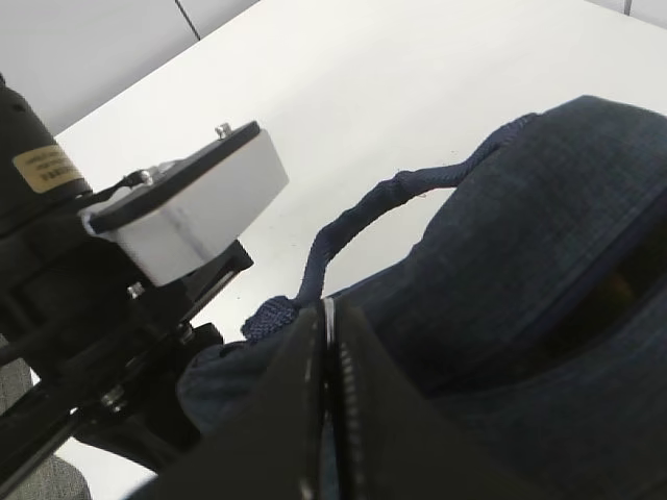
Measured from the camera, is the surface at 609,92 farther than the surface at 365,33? Nope.
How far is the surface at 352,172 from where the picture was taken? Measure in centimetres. It's roughly 47.2 centimeters from the lens.
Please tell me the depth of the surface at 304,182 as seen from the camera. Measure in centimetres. Maybe 48.4 centimeters.
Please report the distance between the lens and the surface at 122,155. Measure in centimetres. I'd say 60.7 centimeters.
